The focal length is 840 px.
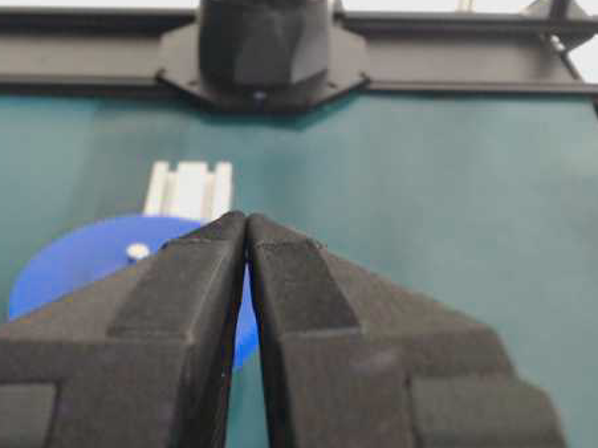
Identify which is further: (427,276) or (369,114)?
(369,114)

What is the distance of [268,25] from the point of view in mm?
751

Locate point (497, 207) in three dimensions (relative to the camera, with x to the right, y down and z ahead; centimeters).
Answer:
(15.8, -1.3, 67.7)

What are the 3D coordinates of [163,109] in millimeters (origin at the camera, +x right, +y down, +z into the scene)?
(-128, -109, 795)

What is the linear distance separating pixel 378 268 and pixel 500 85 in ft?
1.050

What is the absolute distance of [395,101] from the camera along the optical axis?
2.699 ft

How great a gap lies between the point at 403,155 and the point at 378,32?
0.274 m

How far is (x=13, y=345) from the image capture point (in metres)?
0.095

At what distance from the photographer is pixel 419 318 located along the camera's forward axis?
0.339 ft

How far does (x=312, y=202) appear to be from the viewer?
2.211ft

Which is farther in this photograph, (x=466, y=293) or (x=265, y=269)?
(x=466, y=293)

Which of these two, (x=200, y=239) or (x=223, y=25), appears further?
(x=223, y=25)

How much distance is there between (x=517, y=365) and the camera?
53.3 cm

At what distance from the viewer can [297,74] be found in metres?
0.792

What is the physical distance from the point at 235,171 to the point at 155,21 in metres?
0.315

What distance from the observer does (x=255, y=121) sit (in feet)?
2.561

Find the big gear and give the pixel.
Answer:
(114, 263)

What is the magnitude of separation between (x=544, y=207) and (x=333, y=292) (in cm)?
59.9
